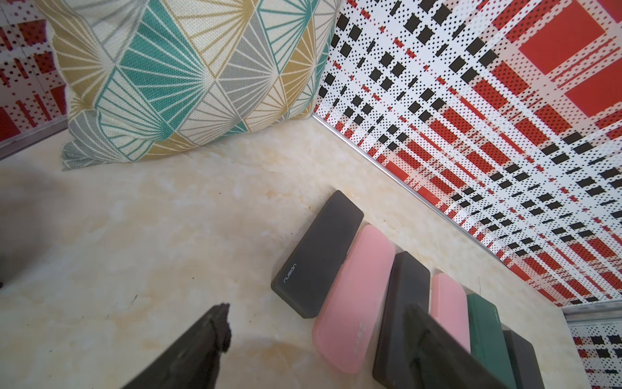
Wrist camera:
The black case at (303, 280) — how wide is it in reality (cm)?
About 7 cm.
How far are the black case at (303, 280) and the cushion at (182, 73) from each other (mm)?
About 253 mm.
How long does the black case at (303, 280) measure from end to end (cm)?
About 19 cm.
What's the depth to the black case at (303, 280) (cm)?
About 29 cm.
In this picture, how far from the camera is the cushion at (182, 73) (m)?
About 0.21 m.
